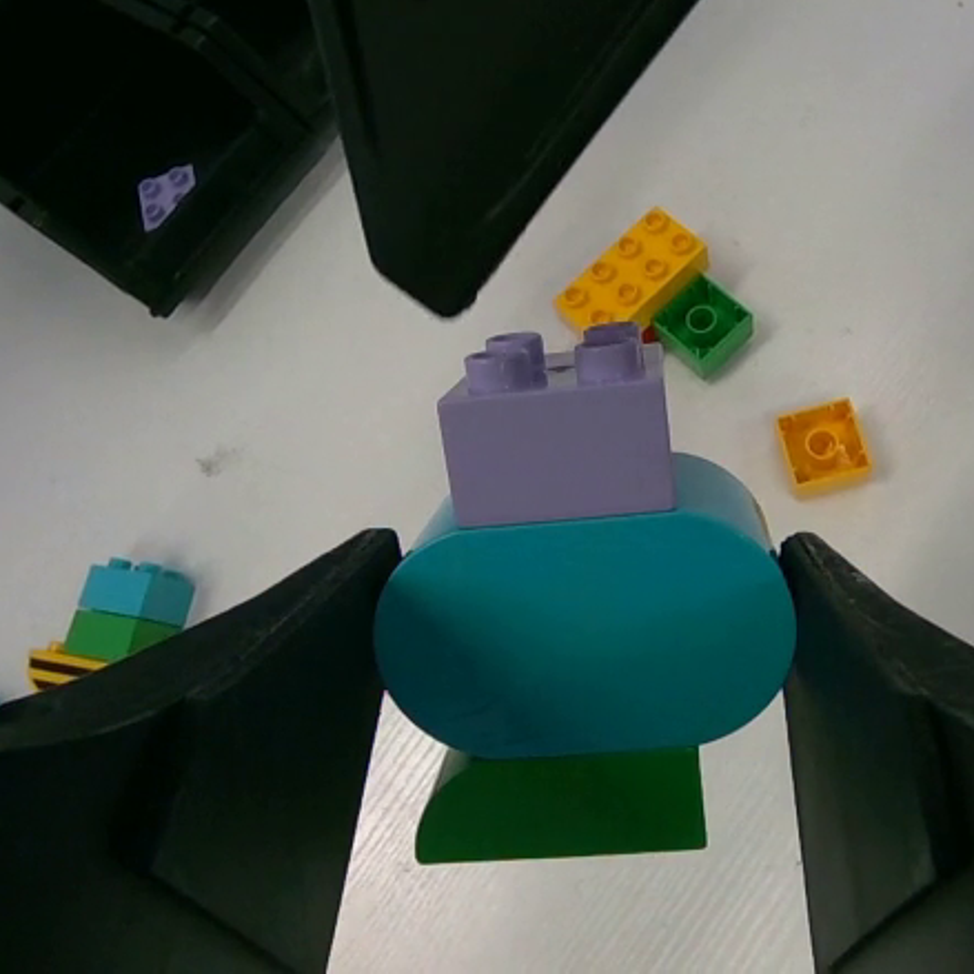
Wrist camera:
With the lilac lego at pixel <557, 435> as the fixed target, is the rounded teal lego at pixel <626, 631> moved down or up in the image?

up

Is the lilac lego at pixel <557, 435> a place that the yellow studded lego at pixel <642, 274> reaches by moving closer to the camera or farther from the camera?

closer

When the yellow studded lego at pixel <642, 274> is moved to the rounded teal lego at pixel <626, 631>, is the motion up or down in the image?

down

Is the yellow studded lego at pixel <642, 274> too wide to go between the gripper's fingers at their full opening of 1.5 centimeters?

yes

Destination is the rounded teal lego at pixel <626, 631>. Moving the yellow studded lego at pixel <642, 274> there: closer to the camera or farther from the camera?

closer

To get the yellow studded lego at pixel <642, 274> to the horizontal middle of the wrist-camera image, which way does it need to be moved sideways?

left

